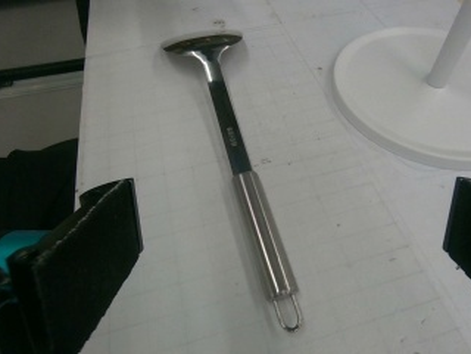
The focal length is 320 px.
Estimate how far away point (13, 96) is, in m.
1.290
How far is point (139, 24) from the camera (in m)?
0.420
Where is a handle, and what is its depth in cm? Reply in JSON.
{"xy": [280, 282], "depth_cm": 21.0}
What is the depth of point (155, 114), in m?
0.320
